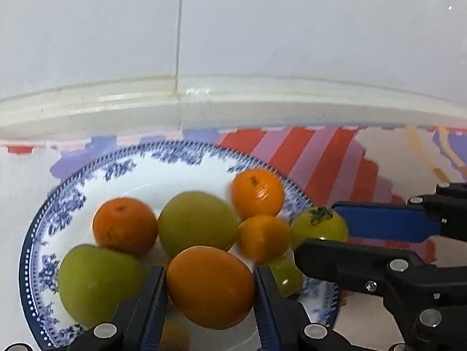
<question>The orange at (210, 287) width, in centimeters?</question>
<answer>3.4 cm</answer>
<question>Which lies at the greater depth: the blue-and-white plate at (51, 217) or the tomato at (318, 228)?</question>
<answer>The blue-and-white plate</answer>
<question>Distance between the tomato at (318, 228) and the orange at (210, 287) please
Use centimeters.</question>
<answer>7.3 cm</answer>
